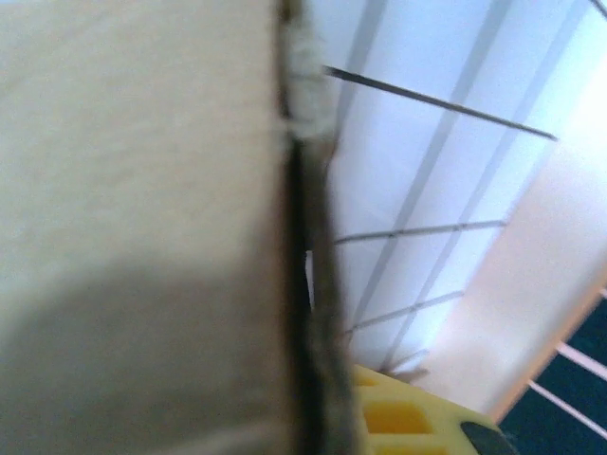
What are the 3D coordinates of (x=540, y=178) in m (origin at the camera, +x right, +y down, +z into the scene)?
(0.246, -0.055, 0.385)

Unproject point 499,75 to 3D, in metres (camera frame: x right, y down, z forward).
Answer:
(0.143, -0.114, 0.270)

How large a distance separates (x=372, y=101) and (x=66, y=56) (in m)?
0.15

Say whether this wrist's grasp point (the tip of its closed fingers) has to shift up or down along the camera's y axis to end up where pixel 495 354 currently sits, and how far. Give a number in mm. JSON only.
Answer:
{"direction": "down", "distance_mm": 108}

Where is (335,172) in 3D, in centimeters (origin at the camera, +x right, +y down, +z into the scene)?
(1.9, -3.5, 22.3)

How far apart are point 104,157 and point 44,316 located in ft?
0.21

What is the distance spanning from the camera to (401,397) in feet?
0.23

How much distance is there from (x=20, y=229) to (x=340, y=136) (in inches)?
6.03

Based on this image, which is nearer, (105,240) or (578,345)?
(105,240)

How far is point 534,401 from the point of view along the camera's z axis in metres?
0.41

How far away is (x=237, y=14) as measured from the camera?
0.462ft

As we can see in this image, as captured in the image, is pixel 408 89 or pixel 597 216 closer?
pixel 408 89

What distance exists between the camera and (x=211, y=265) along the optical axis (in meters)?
0.17

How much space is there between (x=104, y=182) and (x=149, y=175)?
0.02 m

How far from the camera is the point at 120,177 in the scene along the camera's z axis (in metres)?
0.15

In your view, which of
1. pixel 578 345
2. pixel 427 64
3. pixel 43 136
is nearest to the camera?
pixel 43 136

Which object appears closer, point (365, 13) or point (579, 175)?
point (365, 13)

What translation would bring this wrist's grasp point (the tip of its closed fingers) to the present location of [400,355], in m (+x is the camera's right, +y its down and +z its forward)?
(0.128, 0.132, 0.406)

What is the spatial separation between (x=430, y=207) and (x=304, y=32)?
7.91 inches

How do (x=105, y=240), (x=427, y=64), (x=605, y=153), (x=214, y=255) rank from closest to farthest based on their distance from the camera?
(x=105, y=240), (x=214, y=255), (x=427, y=64), (x=605, y=153)

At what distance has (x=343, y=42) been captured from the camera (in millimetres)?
176

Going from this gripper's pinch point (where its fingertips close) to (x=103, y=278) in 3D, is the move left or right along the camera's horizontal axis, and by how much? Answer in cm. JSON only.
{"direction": "left", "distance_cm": 8.1}

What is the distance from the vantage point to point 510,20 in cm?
24.3

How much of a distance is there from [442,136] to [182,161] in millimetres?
192

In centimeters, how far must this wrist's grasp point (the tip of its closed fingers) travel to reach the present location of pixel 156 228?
9.7

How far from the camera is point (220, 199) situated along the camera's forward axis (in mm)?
171

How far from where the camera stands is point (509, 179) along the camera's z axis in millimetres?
388
